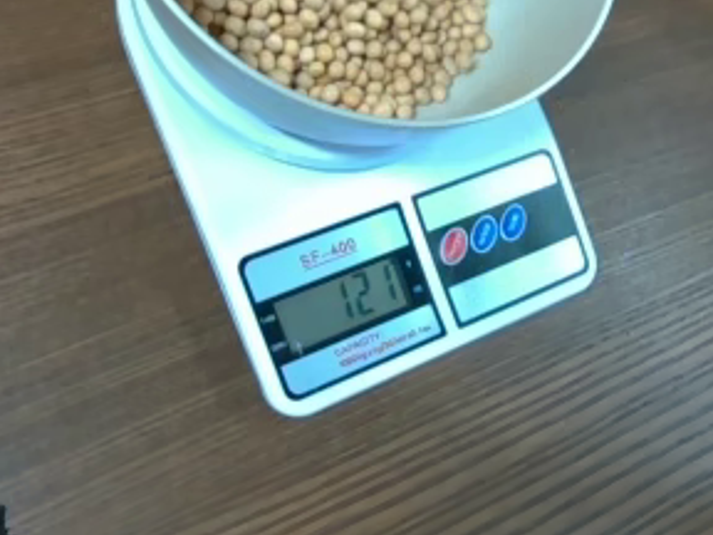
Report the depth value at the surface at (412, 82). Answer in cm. Somewhere near 29.7 centimetres.
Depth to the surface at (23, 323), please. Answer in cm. That's 28.9 centimetres.
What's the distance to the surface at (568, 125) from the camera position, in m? The camera is 0.365 metres from the surface at (568, 125).
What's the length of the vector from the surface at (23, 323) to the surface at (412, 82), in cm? The distance is about 16.3 centimetres.
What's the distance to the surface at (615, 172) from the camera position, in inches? Estimated at 14.5 inches.
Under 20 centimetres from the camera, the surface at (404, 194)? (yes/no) No
